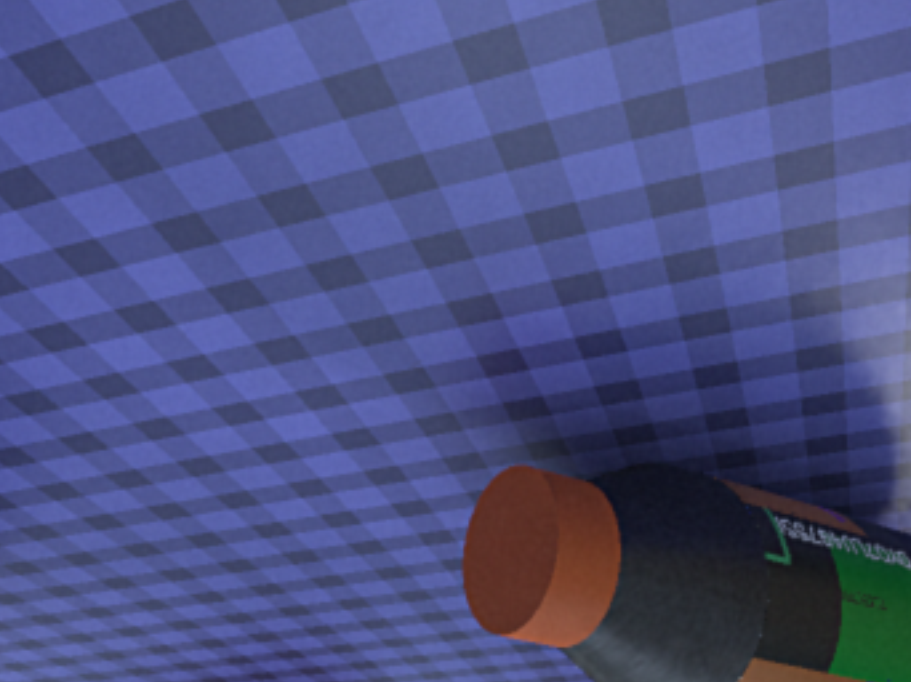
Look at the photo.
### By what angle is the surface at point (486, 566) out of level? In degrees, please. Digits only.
90

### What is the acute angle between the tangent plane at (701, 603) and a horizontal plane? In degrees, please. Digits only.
62

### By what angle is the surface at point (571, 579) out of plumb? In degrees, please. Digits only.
37

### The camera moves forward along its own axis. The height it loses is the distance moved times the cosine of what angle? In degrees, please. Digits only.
57

